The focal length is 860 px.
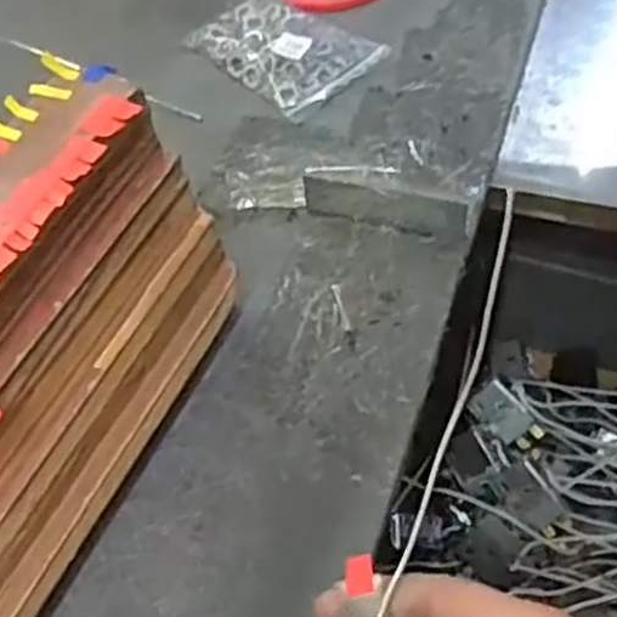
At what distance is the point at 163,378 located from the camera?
1.243 feet

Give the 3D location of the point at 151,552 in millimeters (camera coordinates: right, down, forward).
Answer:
(-67, 104, 365)

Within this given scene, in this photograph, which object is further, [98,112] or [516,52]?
[516,52]

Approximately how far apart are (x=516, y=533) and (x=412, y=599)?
27.2 cm

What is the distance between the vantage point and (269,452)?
388 millimetres

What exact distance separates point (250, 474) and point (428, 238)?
15.4 cm

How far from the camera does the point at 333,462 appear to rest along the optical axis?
0.381 meters

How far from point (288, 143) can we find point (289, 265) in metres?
0.089

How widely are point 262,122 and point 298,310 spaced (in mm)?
136

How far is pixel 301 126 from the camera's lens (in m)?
0.502

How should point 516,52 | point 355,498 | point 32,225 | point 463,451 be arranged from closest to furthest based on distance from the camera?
point 32,225 → point 355,498 → point 516,52 → point 463,451

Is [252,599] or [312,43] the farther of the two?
[312,43]

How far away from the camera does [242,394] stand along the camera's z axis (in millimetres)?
406

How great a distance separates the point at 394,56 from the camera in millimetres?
534

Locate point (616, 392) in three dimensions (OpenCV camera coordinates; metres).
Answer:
(0.258, 0.071, 0.735)

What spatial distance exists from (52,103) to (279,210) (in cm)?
16.1

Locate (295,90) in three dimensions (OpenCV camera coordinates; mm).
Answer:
(-8, -131, 514)

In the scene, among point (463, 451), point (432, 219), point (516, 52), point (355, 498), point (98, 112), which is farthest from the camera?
point (463, 451)

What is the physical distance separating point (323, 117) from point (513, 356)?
1.215ft

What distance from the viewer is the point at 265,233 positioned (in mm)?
460

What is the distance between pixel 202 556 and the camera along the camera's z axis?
362mm

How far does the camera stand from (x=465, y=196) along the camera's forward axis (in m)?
0.456

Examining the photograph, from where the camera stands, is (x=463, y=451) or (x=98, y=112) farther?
(x=463, y=451)
